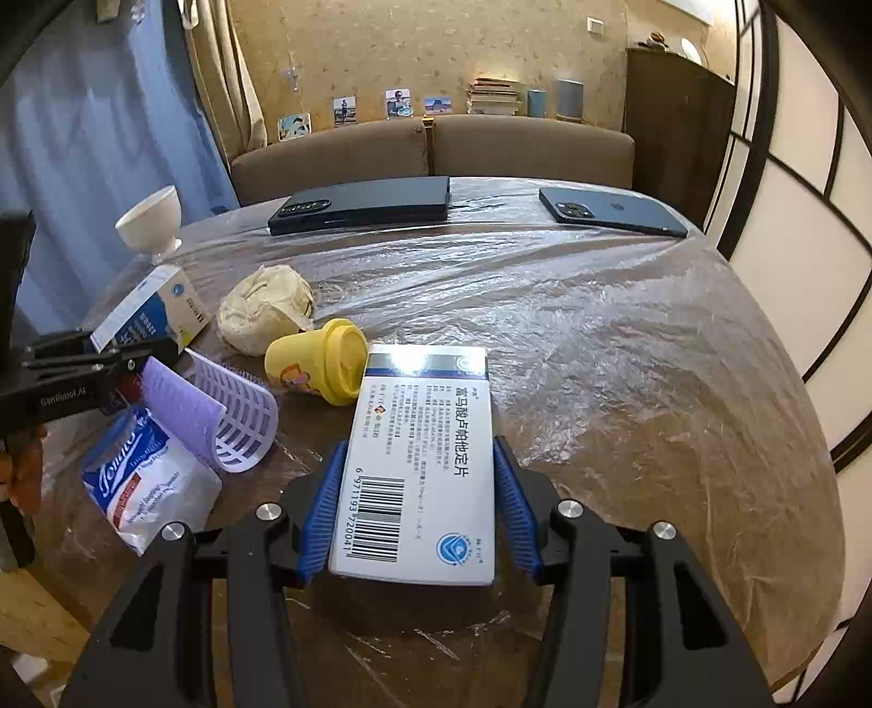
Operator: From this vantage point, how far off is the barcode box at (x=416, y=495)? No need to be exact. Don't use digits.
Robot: Ten centimetres.
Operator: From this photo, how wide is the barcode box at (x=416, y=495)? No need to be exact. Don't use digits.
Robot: Five centimetres.
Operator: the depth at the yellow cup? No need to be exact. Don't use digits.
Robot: Thirteen centimetres.
